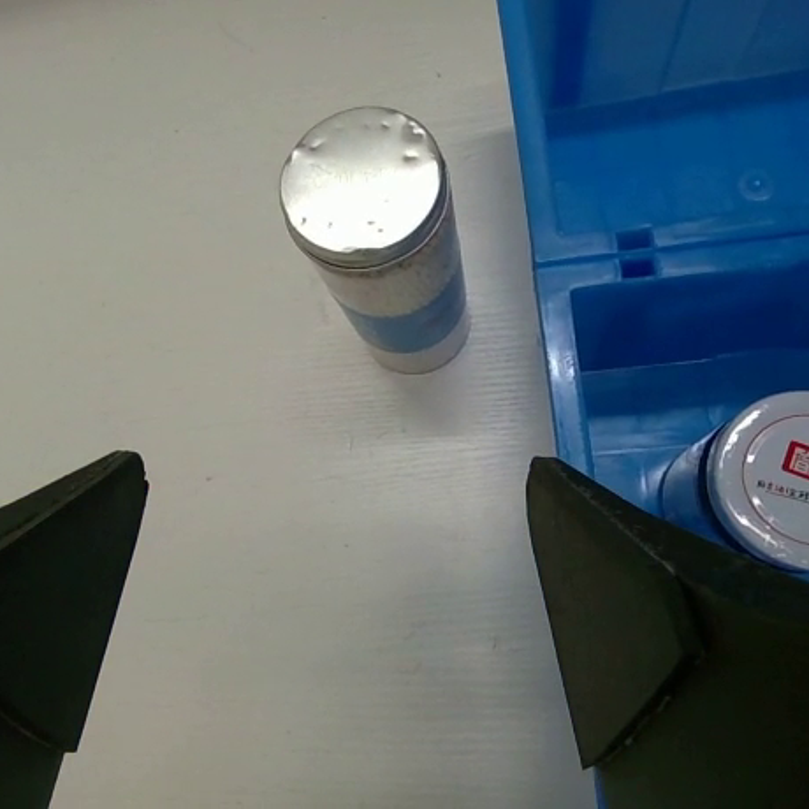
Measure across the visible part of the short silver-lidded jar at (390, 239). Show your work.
Actual size ~ 5.6 cm
Endpoints: (304, 252), (454, 230)
Size in the image = sqrt((454 - 304)**2 + (252 - 230)**2) = 152 px
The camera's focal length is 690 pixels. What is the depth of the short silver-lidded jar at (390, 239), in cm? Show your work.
Distance = focal length * actual size / size in the image = 690 * 5.6 / 152 = 25.4 cm
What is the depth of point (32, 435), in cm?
41.5
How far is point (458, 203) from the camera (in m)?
0.391
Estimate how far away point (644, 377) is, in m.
0.343
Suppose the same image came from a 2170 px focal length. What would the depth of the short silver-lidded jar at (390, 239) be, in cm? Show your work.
Distance = focal length * actual size / size in the image = 2170 * 5.6 / 152 = 79.9 cm
